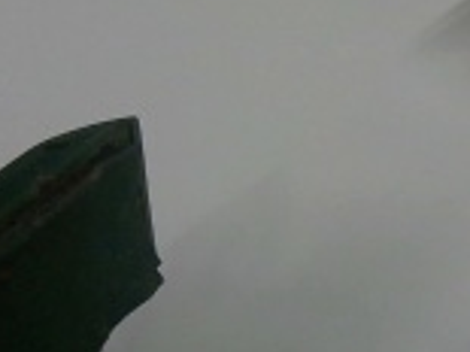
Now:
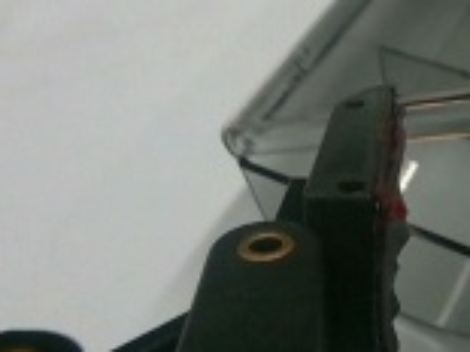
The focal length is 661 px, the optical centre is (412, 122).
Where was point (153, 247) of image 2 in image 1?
[407, 9]
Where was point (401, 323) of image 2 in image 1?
out of view
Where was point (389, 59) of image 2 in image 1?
out of view
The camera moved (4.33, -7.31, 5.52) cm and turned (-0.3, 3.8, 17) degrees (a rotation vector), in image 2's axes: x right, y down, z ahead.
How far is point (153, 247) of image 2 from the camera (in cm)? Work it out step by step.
Match in image 1: (407, 9)
Lens distortion: small
Corrected for the turn = (407, 9) rotated by (0.3, -3.8, -17) degrees = (330, 18)
Parallax in y = 18 - 247 = -229 px
Pixels from centre = 18 - 122 = -104 px
Depth = (focal length * move down - pixels from centre * move ahead) / parallax = (661 * (-7.31) - (-104) * 5.52) / (-229) = (-4831.91 - (-574.08)) / (-229) = -4257.83 / (-229) = 18.6 cm
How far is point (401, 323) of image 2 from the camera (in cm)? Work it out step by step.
Match in image 1: out of view, so can't triangulate
Depth by eye ~ 16.5 cm
